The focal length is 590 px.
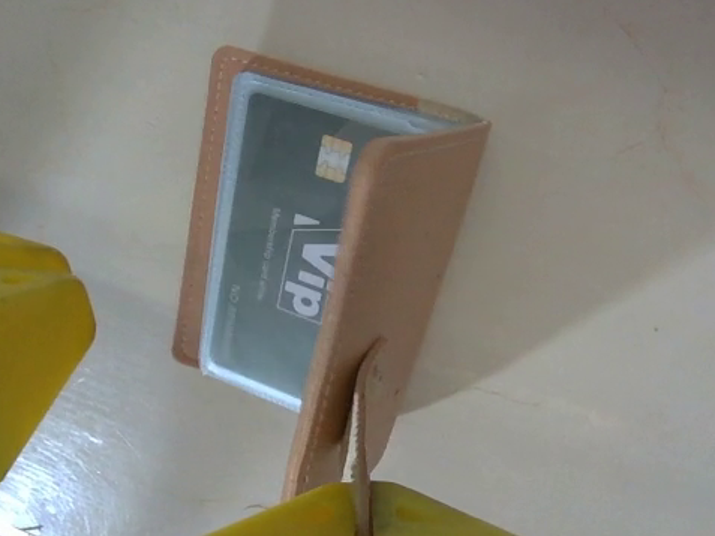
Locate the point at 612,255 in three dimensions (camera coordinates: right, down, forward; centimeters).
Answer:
(7.0, -0.3, 16.3)

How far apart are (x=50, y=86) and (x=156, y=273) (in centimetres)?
6.7

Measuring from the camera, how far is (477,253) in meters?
0.172

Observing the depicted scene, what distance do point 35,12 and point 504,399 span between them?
187 mm

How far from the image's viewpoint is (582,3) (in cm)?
14.9

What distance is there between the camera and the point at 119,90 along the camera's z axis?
0.184m

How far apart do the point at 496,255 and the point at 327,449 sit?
0.294 feet

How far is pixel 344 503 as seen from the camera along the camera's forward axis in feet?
0.262

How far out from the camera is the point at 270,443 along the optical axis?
0.681 ft

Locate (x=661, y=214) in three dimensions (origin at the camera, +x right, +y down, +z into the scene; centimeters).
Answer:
(8.1, -1.4, 15.7)

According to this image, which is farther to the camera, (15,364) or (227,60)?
(227,60)

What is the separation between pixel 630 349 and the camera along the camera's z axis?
0.169 m

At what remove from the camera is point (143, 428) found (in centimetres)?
22.0

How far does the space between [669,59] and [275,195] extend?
0.356ft

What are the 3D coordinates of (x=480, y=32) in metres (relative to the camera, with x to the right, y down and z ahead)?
(0.032, -0.061, 0.156)

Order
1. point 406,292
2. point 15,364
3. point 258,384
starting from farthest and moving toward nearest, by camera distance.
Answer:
point 258,384, point 406,292, point 15,364

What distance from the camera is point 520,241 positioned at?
168 mm

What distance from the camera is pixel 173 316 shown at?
20.2cm

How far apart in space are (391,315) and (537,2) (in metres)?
0.092

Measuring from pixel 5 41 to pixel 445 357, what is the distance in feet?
0.560

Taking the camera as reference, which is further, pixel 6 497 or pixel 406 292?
pixel 6 497

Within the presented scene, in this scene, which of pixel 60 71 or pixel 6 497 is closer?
pixel 60 71

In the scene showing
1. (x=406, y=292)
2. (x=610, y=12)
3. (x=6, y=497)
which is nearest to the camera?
(x=406, y=292)
